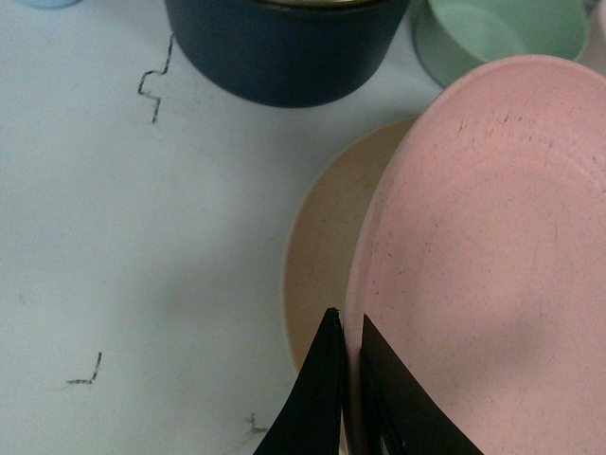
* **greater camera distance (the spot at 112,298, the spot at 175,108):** The spot at 175,108
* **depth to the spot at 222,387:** 0.195 meters
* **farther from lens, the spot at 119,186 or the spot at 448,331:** The spot at 119,186
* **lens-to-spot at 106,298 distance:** 0.200 meters
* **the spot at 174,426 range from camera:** 0.186 meters
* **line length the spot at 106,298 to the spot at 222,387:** 0.078 meters
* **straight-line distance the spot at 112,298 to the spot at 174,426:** 0.073 meters
